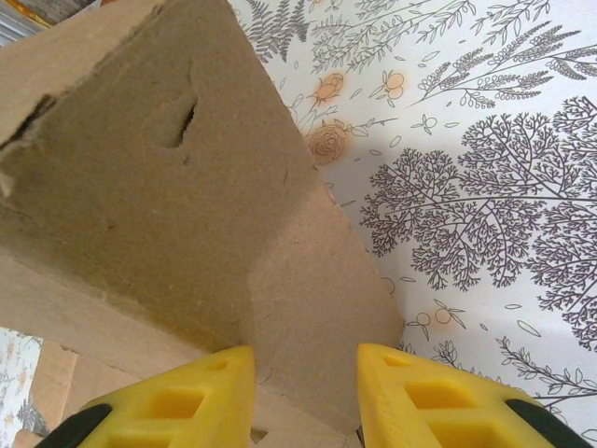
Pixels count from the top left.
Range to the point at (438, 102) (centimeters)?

18.9 centimeters

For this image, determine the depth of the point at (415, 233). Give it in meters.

0.180 meters

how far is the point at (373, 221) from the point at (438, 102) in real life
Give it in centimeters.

7.1 centimeters

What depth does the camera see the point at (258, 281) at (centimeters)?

9.4 centimeters

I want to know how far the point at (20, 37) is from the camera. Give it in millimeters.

677 millimeters

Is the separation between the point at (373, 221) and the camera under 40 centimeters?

Yes

